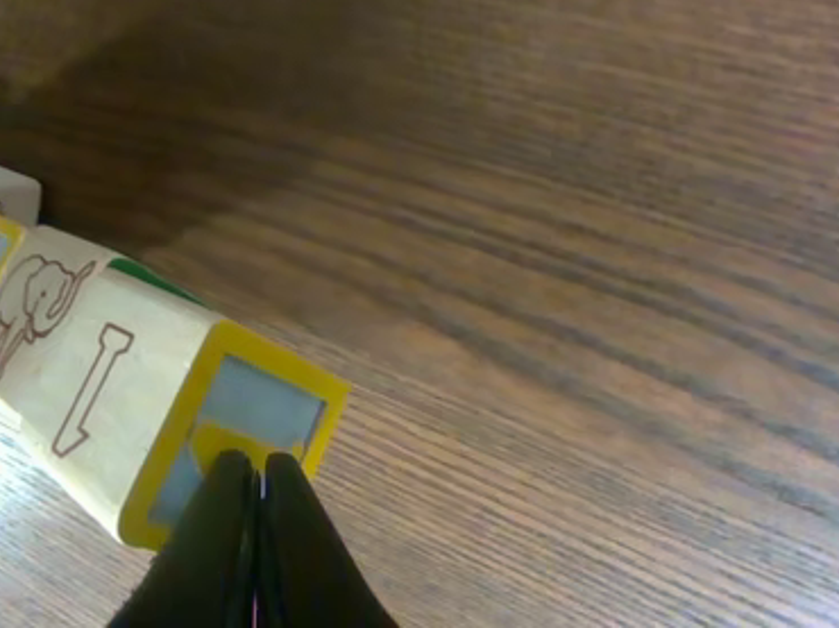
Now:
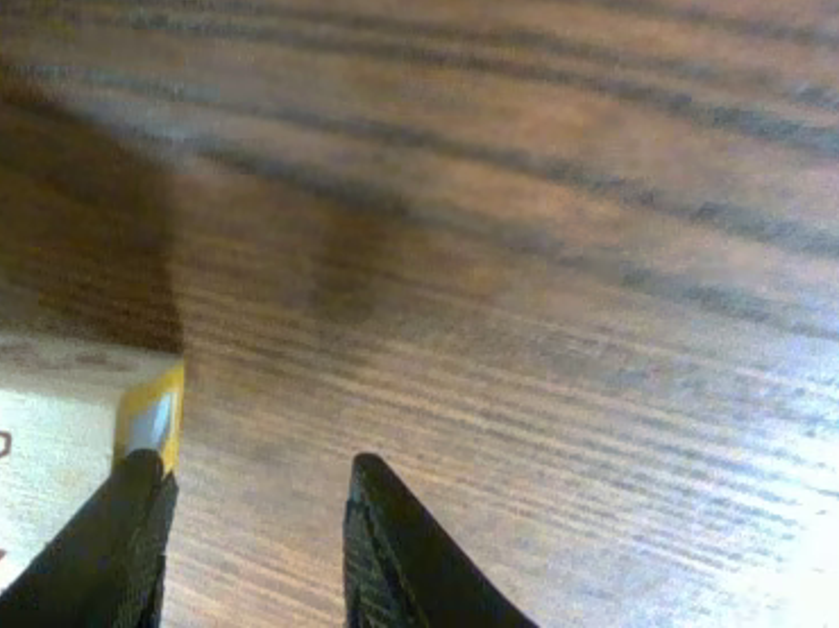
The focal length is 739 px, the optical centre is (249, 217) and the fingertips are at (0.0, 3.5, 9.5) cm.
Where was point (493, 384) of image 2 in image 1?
[607, 524]
